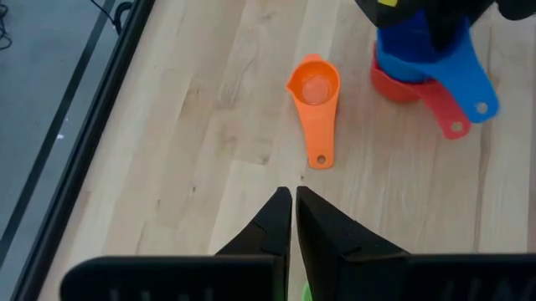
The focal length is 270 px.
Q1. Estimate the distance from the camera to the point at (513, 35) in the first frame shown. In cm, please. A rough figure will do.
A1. ~33 cm

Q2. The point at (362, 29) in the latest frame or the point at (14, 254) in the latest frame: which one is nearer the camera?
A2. the point at (362, 29) in the latest frame

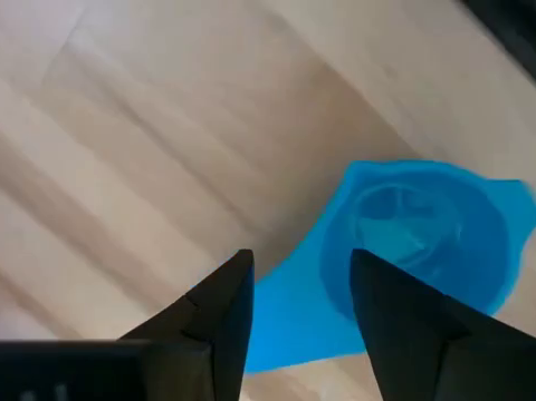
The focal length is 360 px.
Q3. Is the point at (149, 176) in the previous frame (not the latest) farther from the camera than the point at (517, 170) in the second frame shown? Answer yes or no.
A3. yes

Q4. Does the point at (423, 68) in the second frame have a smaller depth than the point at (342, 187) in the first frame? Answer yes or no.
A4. yes

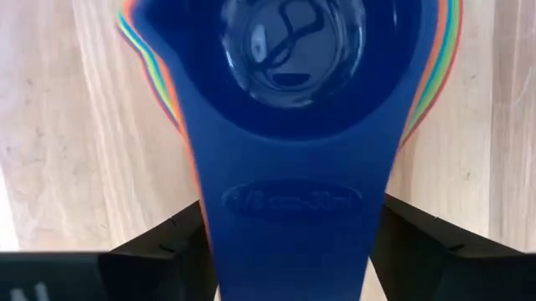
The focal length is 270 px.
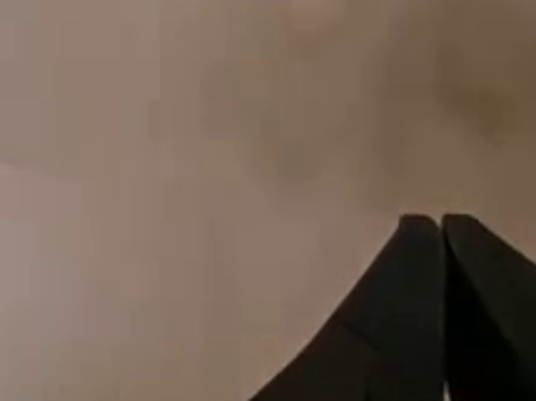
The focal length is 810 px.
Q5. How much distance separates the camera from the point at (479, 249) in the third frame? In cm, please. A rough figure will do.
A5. ~6 cm

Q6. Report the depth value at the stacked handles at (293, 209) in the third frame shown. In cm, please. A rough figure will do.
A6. ~6 cm

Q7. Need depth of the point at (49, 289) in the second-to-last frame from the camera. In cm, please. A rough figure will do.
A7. ~4 cm

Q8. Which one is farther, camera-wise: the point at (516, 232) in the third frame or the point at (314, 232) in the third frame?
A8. the point at (516, 232) in the third frame

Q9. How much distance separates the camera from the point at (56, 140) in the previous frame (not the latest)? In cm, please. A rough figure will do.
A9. ~13 cm

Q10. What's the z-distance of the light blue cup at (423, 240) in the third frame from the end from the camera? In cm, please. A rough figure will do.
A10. ~14 cm

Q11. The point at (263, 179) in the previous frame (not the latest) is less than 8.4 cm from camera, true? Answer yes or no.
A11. yes

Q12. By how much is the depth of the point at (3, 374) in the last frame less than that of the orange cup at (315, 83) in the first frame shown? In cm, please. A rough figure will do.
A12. 18 cm

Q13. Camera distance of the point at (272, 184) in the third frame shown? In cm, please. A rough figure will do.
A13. ~6 cm

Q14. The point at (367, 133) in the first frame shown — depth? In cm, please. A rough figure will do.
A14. ~33 cm

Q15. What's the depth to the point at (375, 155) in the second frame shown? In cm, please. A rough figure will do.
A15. ~14 cm

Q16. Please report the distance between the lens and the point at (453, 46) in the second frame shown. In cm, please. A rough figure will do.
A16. ~13 cm

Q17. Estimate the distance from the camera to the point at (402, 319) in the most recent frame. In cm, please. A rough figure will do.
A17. ~7 cm

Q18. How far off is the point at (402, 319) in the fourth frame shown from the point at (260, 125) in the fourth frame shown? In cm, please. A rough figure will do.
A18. ~8 cm

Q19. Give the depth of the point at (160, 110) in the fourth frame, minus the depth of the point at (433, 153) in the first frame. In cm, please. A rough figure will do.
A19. -16 cm

